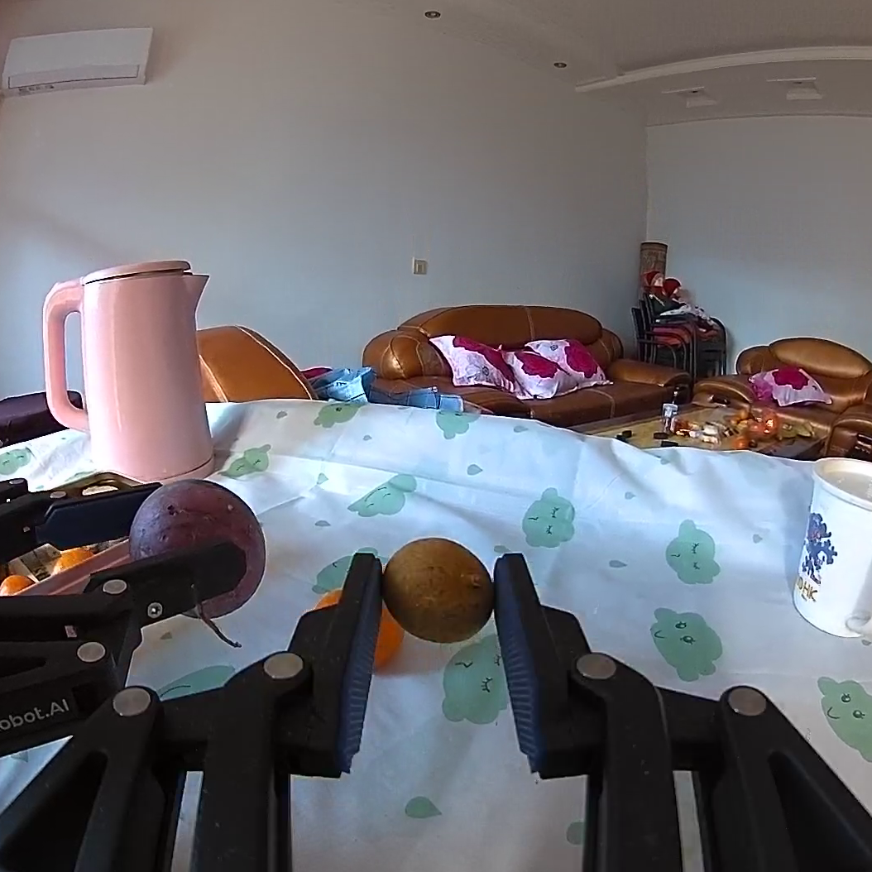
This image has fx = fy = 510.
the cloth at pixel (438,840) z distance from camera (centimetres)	14.4
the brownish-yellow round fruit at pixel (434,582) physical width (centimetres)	2.7
